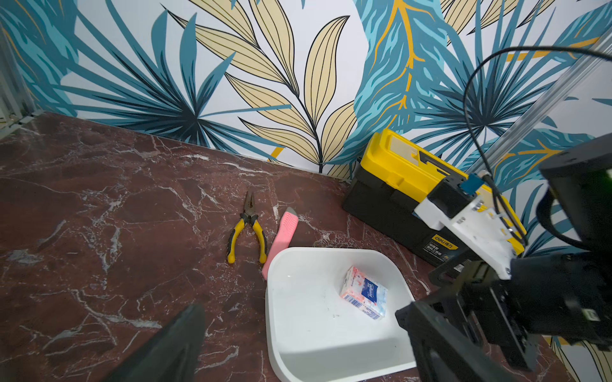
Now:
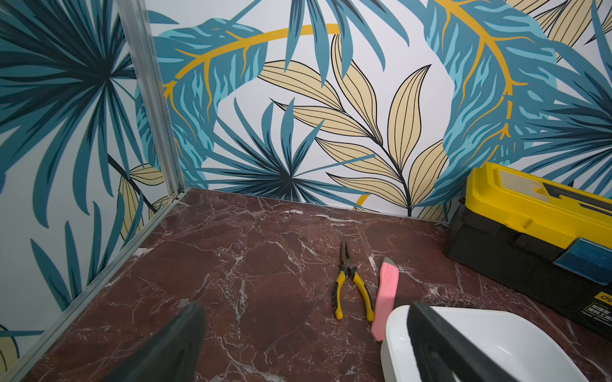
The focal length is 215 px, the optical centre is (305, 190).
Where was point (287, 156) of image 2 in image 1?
[189, 90]
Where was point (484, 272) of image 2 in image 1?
[368, 221]
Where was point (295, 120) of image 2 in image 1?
[199, 45]
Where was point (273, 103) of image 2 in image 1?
[166, 13]
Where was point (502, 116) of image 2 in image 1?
[403, 88]
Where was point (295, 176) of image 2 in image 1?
[200, 116]
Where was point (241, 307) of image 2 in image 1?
[112, 256]
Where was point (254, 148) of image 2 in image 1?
[143, 72]
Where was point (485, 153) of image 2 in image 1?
[386, 121]
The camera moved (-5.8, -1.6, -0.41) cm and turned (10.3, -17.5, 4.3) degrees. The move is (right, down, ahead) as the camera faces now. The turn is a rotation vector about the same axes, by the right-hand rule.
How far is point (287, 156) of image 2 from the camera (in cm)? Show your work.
Match in image 1: (189, 90)
Lens distortion: small, but non-square pixels can throw off triangulation
Estimated depth ≈ 55.1 cm
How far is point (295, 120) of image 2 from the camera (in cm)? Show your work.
Match in image 1: (199, 45)
Lens distortion: small, but non-square pixels can throw off triangulation
Estimated depth ≈ 50.5 cm
